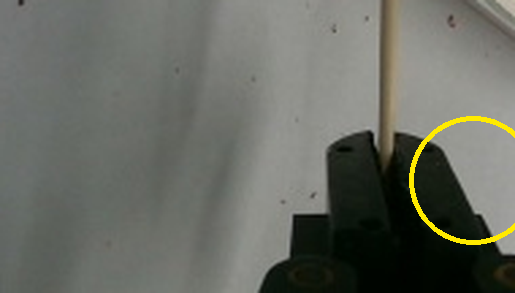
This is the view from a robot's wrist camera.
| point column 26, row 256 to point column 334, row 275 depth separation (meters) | 0.04 |
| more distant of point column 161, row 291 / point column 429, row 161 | point column 161, row 291 |
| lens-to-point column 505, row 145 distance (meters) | 0.19 |
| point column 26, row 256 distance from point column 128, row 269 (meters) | 0.02 |
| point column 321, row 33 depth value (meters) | 0.13 |
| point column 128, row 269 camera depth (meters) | 0.12 |
